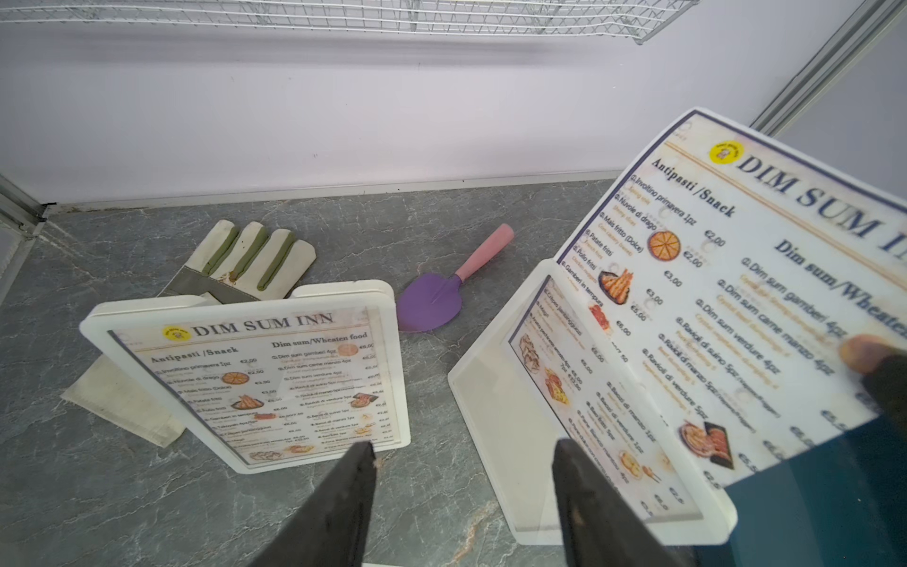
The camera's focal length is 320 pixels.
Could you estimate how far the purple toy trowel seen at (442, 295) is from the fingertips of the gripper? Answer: ~34.1 centimetres
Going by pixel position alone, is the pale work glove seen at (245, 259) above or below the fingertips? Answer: above
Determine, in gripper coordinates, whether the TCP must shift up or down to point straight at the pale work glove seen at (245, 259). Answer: down
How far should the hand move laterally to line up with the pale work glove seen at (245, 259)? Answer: left: 28.5 centimetres
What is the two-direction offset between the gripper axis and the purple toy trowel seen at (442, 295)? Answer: left: 2.0 centimetres, then down: 12.7 centimetres
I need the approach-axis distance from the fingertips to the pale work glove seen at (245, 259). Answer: ~33.2 centimetres
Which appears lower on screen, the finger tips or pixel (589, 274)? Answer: the finger tips
